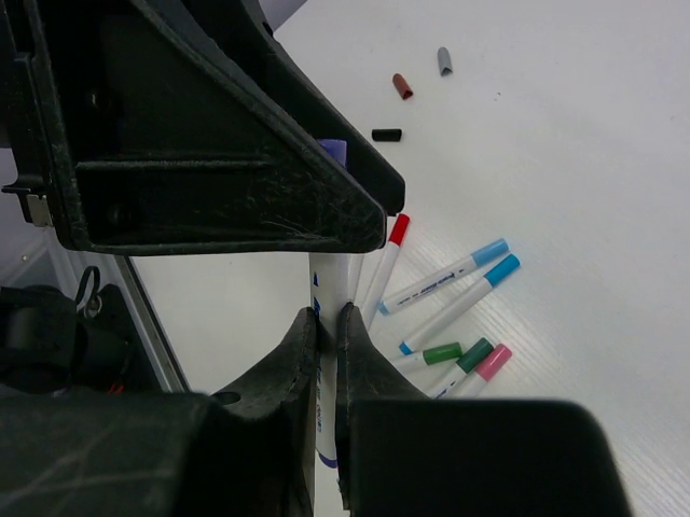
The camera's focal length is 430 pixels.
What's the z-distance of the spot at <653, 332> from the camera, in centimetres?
29.8 cm
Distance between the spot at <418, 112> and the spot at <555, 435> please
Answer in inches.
17.6 in
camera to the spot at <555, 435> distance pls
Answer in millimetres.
32 mm
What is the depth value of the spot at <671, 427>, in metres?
0.276 m
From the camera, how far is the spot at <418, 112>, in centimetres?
44.2 cm
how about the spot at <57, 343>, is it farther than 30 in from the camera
no
